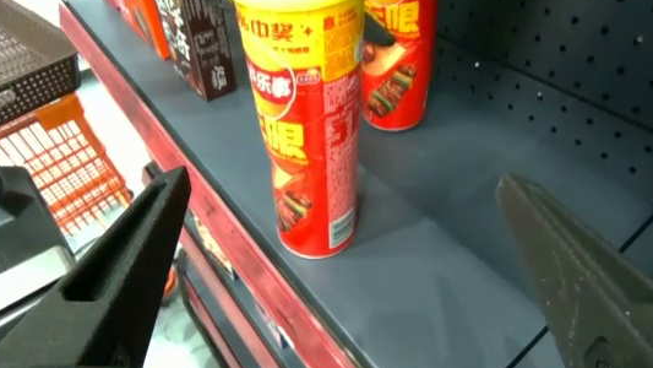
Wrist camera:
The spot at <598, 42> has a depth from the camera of 13.6 inches.
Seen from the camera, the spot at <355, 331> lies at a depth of 11.3 inches.
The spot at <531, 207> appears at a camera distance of 4.1 inches.
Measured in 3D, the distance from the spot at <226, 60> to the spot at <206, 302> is 32.7 inches.
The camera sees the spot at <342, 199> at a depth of 11.6 inches.
